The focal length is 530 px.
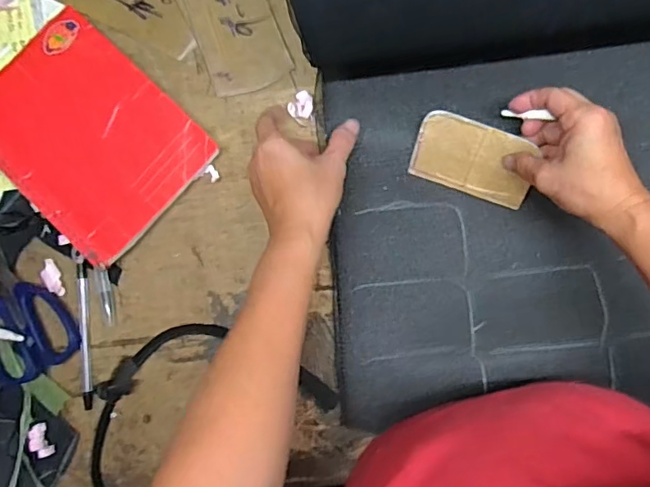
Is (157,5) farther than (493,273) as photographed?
Yes

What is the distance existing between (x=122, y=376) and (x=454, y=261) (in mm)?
309

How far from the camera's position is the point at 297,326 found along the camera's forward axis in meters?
0.357

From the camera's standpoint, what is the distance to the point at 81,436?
498 mm

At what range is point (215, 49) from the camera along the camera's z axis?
19.25 inches

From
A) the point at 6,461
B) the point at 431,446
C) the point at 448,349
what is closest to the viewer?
the point at 431,446

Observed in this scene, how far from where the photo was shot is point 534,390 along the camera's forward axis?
35.4cm

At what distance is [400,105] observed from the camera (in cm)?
45.2

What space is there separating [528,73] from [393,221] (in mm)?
171

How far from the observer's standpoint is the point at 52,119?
0.489m

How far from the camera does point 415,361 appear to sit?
0.449m

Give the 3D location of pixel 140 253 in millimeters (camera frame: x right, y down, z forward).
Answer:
(-163, 9, 494)

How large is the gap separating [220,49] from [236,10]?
3.8cm

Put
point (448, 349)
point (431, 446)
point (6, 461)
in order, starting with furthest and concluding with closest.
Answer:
point (6, 461)
point (448, 349)
point (431, 446)

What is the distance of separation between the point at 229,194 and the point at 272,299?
0.165 metres

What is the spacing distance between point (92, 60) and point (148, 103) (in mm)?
67

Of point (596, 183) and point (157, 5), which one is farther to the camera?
point (157, 5)

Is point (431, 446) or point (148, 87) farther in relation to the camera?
point (148, 87)

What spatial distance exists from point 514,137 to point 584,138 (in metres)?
0.073

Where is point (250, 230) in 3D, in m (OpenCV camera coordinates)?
(-0.065, -0.012, 0.483)

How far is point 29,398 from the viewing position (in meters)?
0.498

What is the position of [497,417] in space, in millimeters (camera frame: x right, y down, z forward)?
(110, 111, 332)

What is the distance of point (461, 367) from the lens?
17.27 inches
